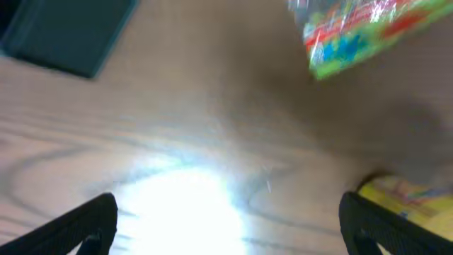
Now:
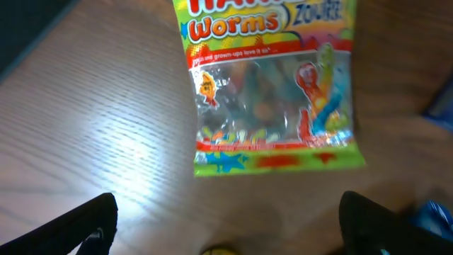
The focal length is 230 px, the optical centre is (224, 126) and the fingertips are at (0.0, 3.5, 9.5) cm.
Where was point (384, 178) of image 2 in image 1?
out of view
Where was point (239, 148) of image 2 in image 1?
[357, 22]
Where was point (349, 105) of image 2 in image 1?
out of view
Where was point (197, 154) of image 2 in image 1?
[313, 53]
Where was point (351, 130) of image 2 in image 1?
out of view
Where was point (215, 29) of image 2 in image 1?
out of view
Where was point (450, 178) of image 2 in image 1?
out of view
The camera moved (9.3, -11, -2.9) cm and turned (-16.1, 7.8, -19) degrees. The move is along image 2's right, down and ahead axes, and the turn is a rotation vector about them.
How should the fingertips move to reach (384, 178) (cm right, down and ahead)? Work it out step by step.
In image 1: out of view, so can't triangulate
Estimated depth ≈ 22.2 cm
Right of the camera ≈ 15.6 cm
Down from the camera ≈ 5.1 cm
Offset = (right, down, depth) − fingertips = (15.6, 5.1, 22.2) − (0.0, 3.5, 9.5) = (15.6, 1.6, 12.7) cm
Between the fingers? no
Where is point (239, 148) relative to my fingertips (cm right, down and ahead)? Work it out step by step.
In image 1: (357, 22)
Lens distortion: small
Without the rotation = (357, 22) rotated by (16.1, -7.8, 19) degrees = (373, -3)
Shift in y = -3 − 148 = -151 px
Pixels from centre = -3 − 126 = -129 px
Depth = (focal length × move down − pixels from centre × move ahead) ÷ shift = (230 × (-11) − (-129) × (-2.9)) ÷ (-151) = (-2530 − 374.1) ÷ (-151) = -2904.1 ÷ (-151) = 19.2 cm
Right of the camera = (x − centre x) × depth ÷ focal length = (239 − 224) × 19.2 ÷ 230 = 1.3 cm
Down from the camera = (y − centre y) × depth ÷ focal length = (148 − 126) × 19.2 ÷ 230 = 1.8 cm
Offset = (right, down, depth) − fingertips = (1.3, 1.8, 19.2) − (0.0, 3.5, 9.5) = (1.3, -1.7, 9.7) cm
Between the fingers? no
